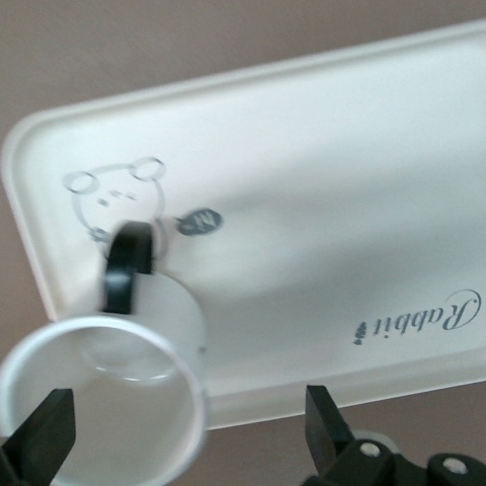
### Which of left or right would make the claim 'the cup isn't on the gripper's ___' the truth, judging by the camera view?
right

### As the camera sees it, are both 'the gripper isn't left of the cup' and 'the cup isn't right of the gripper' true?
yes

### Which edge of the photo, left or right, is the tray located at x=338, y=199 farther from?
left

